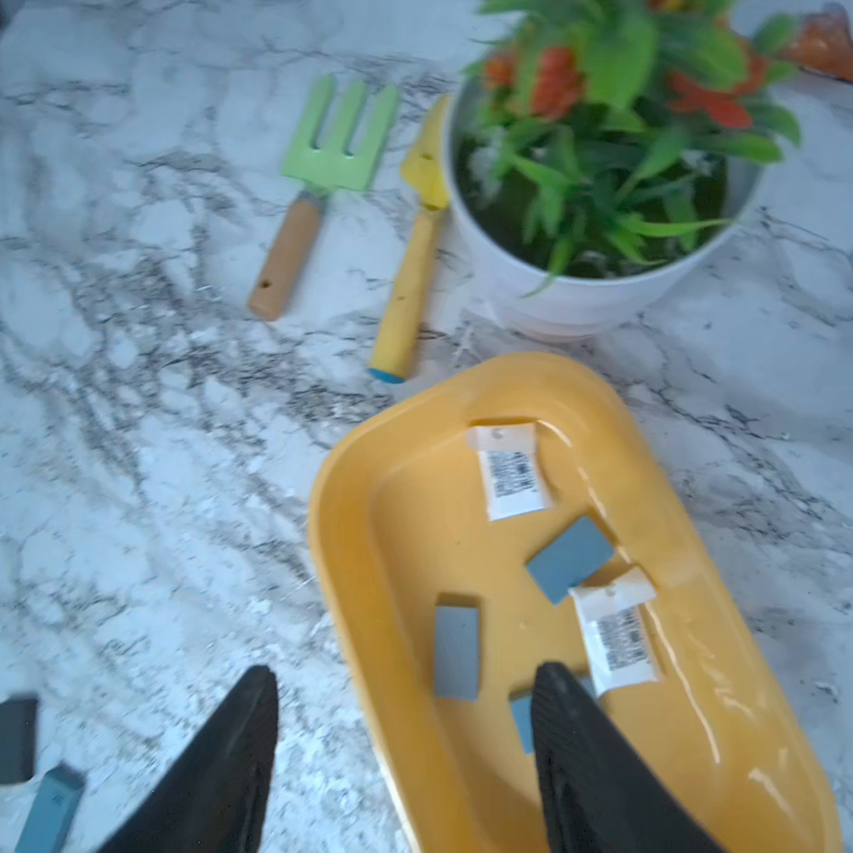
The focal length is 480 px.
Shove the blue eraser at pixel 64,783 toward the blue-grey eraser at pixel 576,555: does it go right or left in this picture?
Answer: right
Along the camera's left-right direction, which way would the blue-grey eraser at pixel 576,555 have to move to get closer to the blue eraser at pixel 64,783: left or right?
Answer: left
